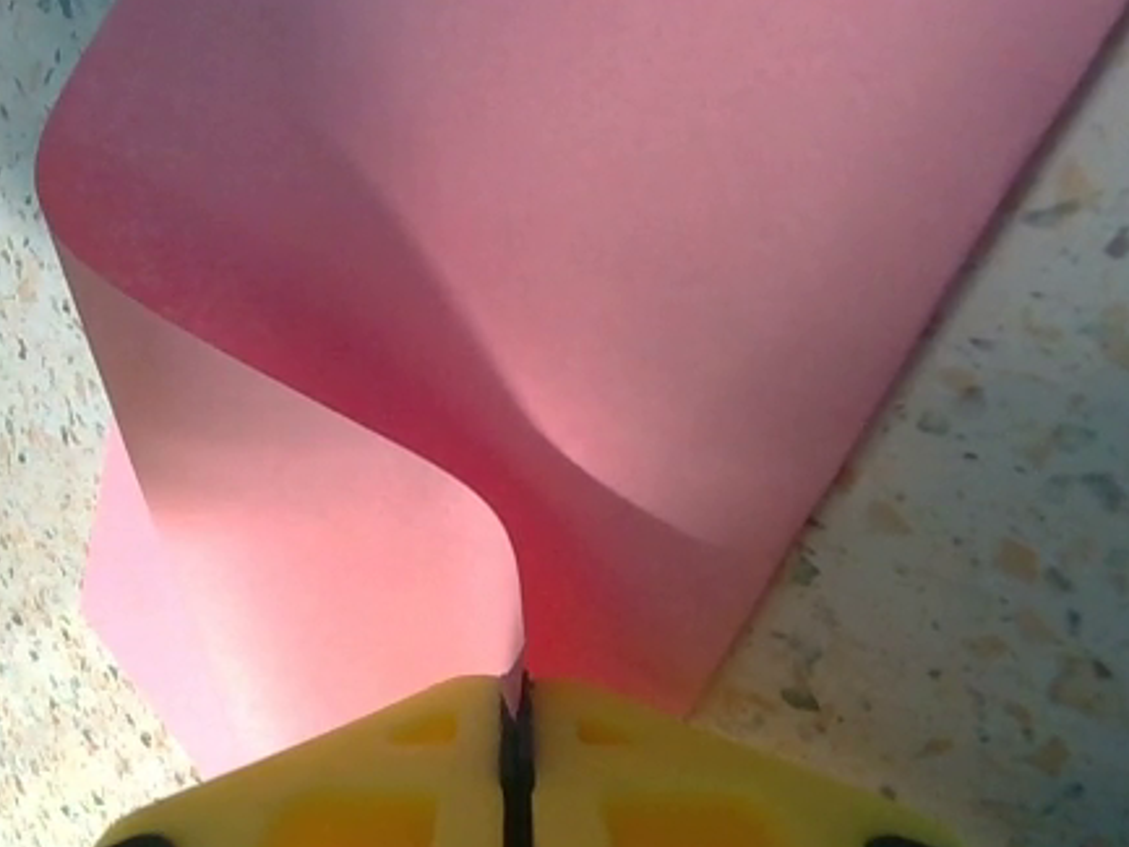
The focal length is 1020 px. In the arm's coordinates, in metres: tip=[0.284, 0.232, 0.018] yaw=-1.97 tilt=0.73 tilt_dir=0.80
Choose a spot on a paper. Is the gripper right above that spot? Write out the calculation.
Paper: at (707, 53)
Where the gripper would land: (579, 684)
Error right in the picture ≈ 0.013 m
Error up in the picture ≈ 0.059 m
Picture right, in the arm's axes = (cos(yaw), sin(yaw)) = (cos(-1.97), sin(-1.97)) = (-0.389, -0.921)
Picture up, in the arm's axes = (-sin(yaw), cos(yaw)) = (0.921, -0.389)
Move = error right × picture right + error up × picture up = 0.013 × (-0.389, -0.921) + 0.059 × (0.921, -0.389) = (0.049, -0.035) m
Target = tip + move = (0.284, 0.232) + (0.049, -0.035) = (0.333, 0.197) m
Distance to move = √(0.049² + (-0.035)²) = 0.060 m
Lined up (within 0.02 m)? 0.060 ≥ 0.02, so no
